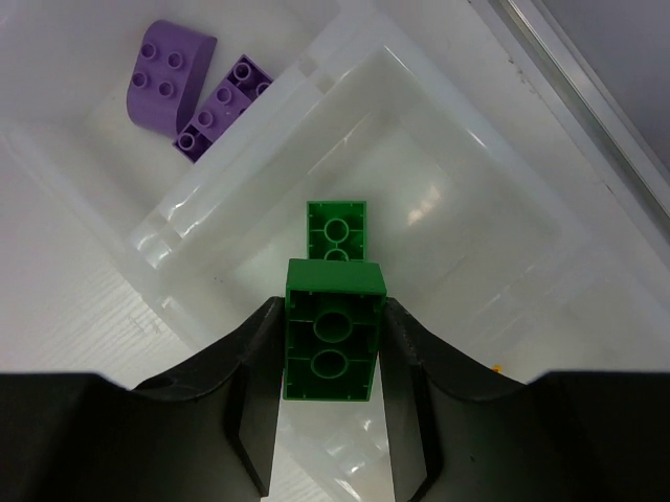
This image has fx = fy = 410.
If this photo were flipped top-to-bottom, on which side of centre would the purple brick located at (175, 52) be: right or left? left
Turn the image a quarter turn counterclockwise. Which of the green brick located at (336, 298) or the purple brick located at (175, 52) would then be further right? the green brick
A tool is carried from the green brick located at (336, 298) straight over to the purple brick located at (175, 52). Does it head right or left in the picture? left
Stretching a string straight from the camera to each, which of the purple brick located at (175, 52) or the green brick located at (336, 298) needs more string? the purple brick
